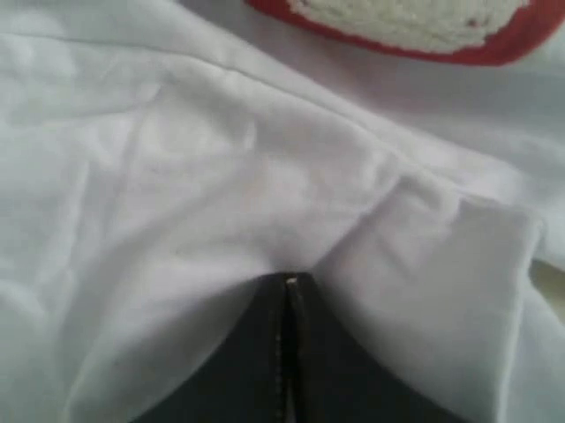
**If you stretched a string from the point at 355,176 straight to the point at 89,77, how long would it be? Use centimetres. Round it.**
about 8 centimetres

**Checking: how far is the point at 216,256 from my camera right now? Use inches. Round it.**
about 4 inches

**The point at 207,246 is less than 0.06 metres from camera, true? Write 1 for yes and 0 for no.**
0

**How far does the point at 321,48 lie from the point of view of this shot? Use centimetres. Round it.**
about 13 centimetres

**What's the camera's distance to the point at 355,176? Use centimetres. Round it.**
about 12 centimetres

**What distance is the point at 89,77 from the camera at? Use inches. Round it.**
about 5 inches

